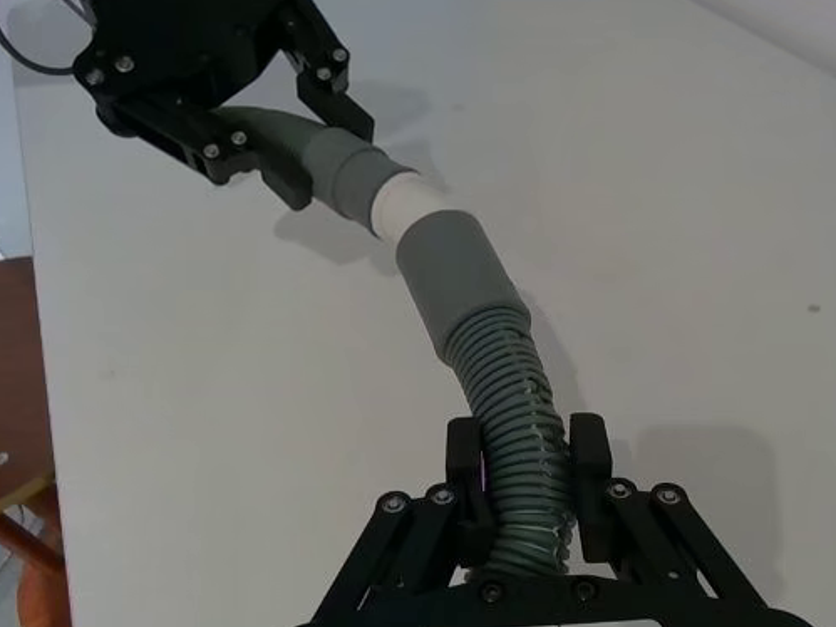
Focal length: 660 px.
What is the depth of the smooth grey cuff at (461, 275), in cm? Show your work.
Real size ≈ 2.6 cm
Opposite edges: (414, 299), (496, 258)
Size in the image = √((496 - 414)² + (299 - 258)²) = 92 px
Distance from the camera = focal length · real size / size in the image = 660 · 2.6 / 92 = 18.7 cm
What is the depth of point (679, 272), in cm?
31.6
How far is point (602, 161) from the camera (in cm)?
37.2
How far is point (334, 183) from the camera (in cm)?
21.1
